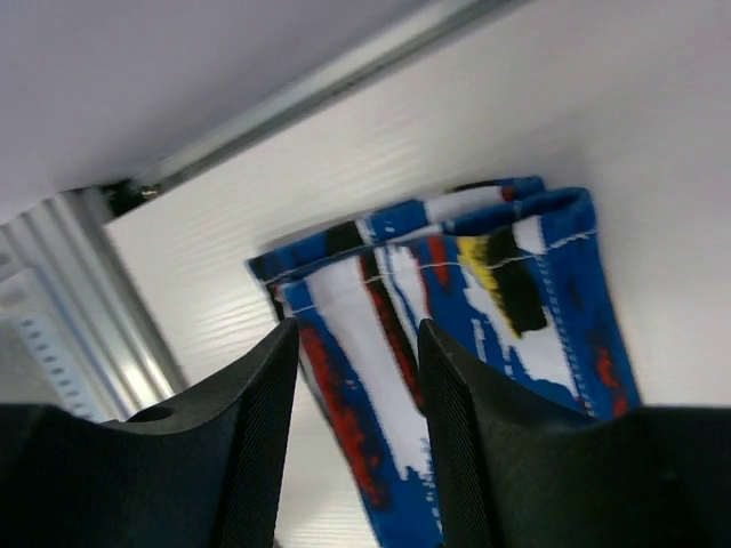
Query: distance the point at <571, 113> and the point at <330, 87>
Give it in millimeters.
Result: ~125 mm
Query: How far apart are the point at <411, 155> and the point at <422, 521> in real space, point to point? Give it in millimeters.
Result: ~199 mm
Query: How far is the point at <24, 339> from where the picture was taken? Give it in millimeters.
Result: ~361 mm
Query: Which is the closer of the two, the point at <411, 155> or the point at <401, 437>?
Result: The point at <411, 155>
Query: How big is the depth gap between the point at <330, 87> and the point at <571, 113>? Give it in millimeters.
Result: ~70 mm
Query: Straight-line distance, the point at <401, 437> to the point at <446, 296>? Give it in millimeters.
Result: ~88 mm
